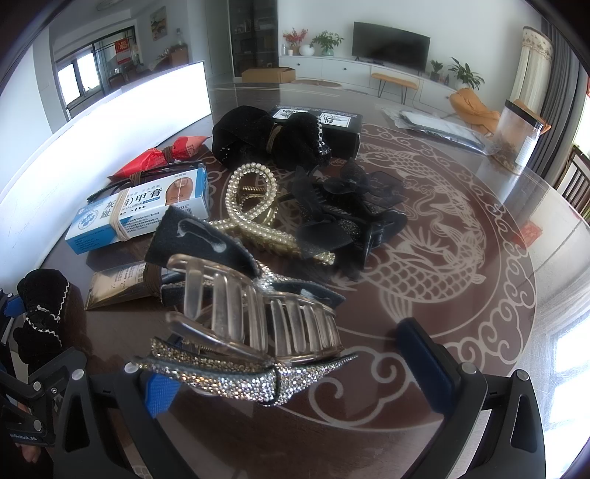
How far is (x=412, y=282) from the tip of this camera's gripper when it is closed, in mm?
73

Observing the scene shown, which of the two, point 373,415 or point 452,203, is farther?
point 452,203

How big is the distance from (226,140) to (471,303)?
234 mm

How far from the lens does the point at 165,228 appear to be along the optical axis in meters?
0.082

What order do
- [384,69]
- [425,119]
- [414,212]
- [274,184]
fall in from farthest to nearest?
1. [384,69]
2. [425,119]
3. [414,212]
4. [274,184]

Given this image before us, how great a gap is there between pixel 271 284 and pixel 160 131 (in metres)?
0.305

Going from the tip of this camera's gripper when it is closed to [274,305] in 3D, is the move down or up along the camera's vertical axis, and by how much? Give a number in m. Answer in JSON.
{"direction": "up", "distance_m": 0.017}

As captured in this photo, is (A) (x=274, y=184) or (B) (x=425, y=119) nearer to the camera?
(A) (x=274, y=184)

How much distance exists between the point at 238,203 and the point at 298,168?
1.97 inches

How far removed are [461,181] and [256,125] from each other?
9.03 inches

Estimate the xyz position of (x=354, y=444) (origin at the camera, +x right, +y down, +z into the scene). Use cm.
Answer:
(2.7, 9.2, 7.9)

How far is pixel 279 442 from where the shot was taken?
0.080 metres

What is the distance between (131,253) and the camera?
5.71 inches

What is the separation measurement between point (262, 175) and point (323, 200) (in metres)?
0.042

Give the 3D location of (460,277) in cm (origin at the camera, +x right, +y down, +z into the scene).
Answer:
(11.6, 1.7, 13.3)

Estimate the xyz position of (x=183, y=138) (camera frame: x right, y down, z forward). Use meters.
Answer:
(-0.127, -0.126, 0.202)

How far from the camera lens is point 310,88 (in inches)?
16.07

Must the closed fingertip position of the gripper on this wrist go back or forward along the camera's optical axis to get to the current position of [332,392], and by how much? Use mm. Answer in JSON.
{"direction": "back", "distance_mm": 33}

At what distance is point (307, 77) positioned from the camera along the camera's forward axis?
87.83 inches

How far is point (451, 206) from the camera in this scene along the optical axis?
0.177 meters

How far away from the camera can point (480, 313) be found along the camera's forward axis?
11.5cm

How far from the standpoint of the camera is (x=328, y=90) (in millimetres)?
401

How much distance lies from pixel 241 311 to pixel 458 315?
0.132 metres

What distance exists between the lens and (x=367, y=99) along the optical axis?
0.367m

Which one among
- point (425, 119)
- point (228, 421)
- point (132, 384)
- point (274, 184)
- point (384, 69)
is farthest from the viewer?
point (384, 69)

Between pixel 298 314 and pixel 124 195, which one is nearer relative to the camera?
pixel 298 314

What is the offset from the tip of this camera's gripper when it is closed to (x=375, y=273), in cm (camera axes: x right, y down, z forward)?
(4.6, -2.4, 0.6)
